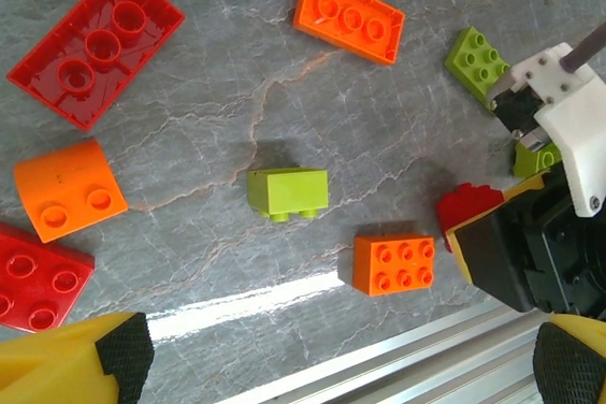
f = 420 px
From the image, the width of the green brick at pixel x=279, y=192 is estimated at 2.1 cm.
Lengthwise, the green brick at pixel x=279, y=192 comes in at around 4.0 cm.
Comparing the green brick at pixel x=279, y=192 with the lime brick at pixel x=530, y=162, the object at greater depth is the lime brick.
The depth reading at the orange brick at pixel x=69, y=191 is 16.0 cm.
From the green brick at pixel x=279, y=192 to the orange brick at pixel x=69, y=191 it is 8.5 cm.
